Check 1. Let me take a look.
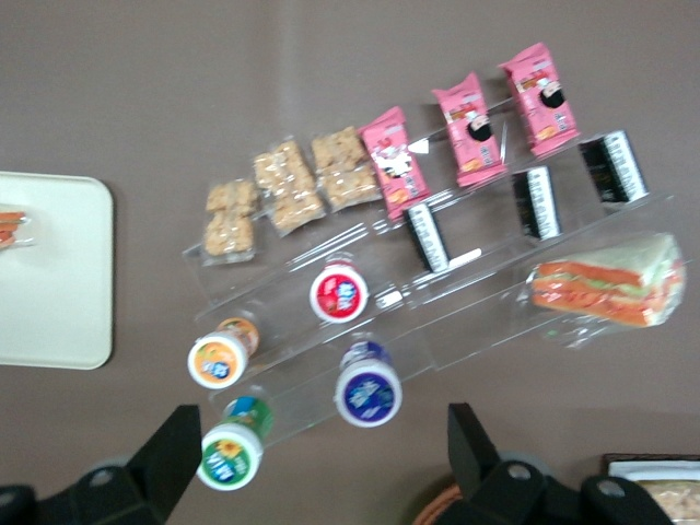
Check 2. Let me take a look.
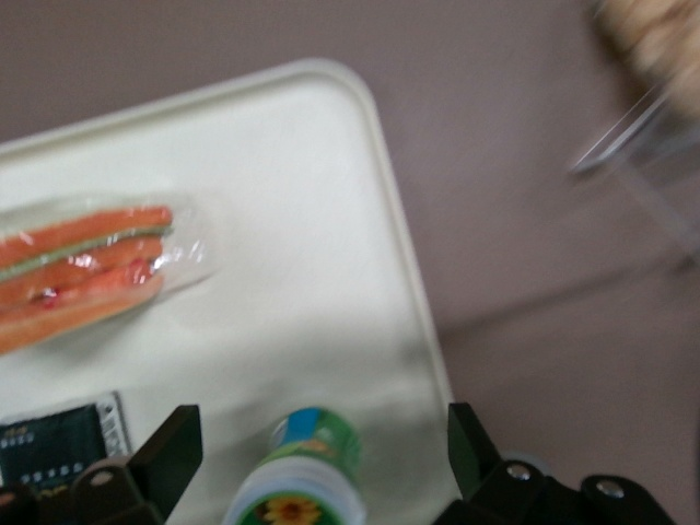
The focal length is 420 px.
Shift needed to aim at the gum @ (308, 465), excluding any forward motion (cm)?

left 1 cm; down 3 cm

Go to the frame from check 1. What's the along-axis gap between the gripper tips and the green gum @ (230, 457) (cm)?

about 19 cm

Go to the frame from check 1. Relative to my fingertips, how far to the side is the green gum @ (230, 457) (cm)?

left 10 cm

